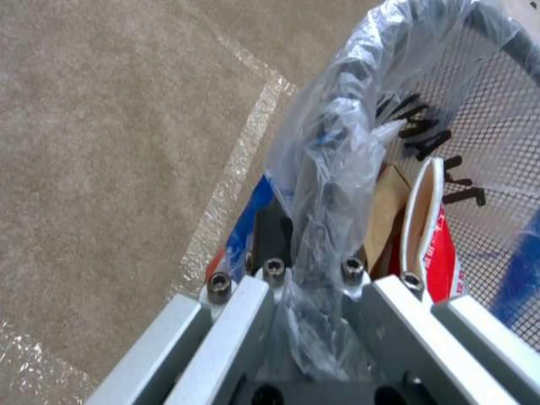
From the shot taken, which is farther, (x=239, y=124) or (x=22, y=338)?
(x=239, y=124)

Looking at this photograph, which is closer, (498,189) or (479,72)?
(479,72)

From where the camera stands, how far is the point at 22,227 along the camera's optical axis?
14.64 inches

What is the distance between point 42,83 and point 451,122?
59.8 centimetres

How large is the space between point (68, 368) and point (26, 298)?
0.290 ft

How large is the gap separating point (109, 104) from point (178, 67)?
0.525 ft

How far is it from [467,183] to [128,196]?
447mm

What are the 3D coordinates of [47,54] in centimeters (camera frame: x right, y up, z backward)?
(-40.3, 19.8, -49.4)

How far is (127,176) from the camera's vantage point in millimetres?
456

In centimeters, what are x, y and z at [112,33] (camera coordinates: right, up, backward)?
(-32.6, 26.0, -56.8)

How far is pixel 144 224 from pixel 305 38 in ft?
2.058

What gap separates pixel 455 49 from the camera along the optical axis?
135mm

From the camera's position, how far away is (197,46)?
0.643 metres

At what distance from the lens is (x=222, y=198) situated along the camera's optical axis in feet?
1.654

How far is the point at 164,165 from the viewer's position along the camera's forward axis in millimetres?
489

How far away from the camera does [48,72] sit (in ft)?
1.572

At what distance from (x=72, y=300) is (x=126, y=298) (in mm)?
64

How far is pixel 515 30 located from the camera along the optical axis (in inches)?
5.02

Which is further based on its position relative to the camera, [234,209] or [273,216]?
[234,209]

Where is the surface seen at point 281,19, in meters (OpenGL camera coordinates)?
(0.039, 0.403, -0.816)

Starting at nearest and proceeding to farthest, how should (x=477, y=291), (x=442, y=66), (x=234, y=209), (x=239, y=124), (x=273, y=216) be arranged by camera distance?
(x=273, y=216) < (x=442, y=66) < (x=477, y=291) < (x=234, y=209) < (x=239, y=124)

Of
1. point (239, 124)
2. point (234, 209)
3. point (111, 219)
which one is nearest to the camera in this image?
point (111, 219)

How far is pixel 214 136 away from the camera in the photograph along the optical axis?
554 millimetres
